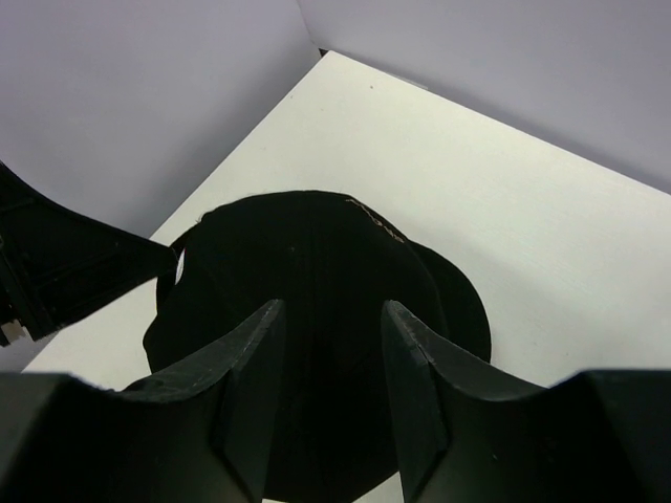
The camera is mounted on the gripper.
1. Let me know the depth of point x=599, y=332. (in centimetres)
Depth: 37.1 cm.
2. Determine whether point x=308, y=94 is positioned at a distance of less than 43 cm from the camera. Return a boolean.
False
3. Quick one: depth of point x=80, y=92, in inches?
Roughly 18.3 in from the viewpoint.
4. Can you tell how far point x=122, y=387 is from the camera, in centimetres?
The camera is 49.4 cm from point x=122, y=387.
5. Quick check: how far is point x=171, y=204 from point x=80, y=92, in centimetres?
Roughly 20.8 cm in a straight line.
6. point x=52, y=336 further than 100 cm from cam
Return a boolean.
False
